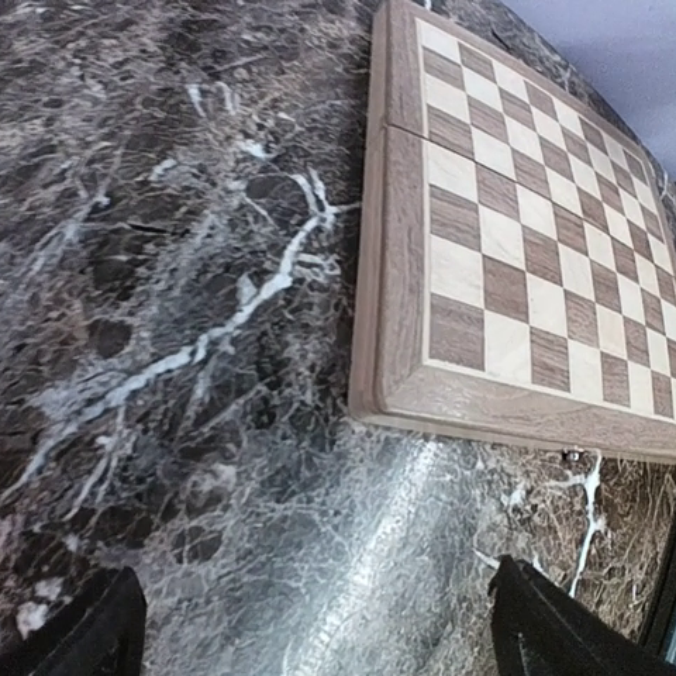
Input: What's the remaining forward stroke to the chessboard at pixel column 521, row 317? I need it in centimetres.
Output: 14.5
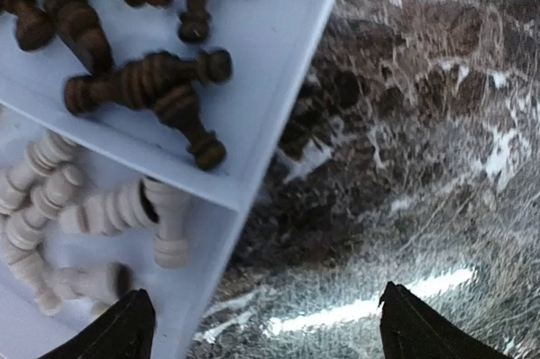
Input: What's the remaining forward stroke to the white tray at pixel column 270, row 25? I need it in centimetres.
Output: 4.9
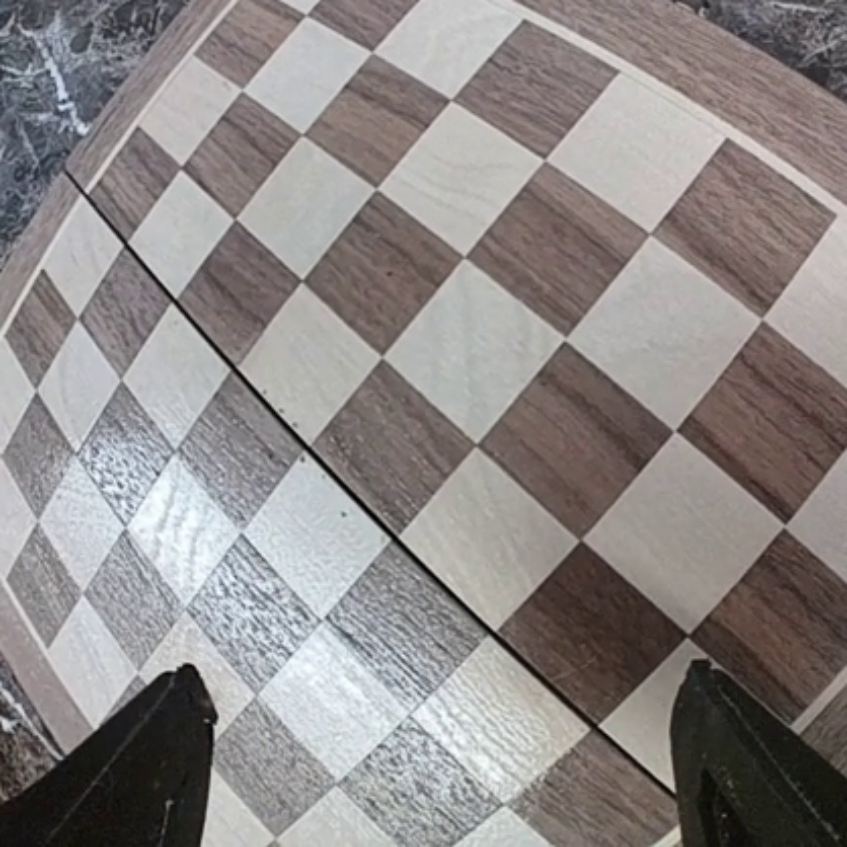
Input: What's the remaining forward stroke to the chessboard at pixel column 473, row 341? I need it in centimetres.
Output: 8.0
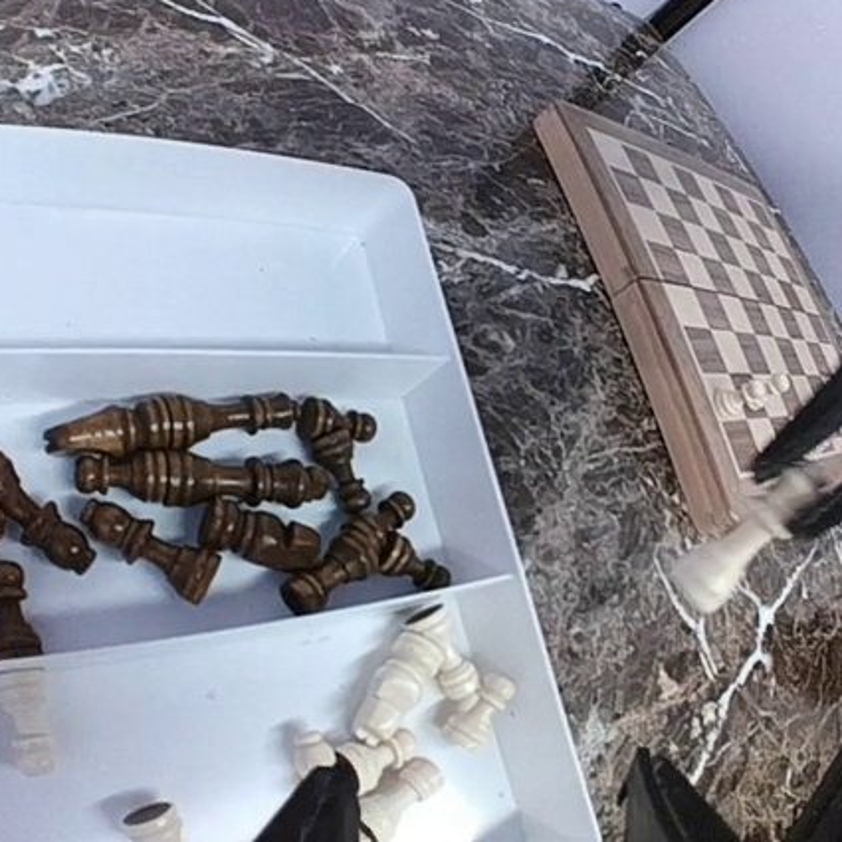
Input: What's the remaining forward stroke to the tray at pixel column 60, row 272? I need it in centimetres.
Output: 13.8
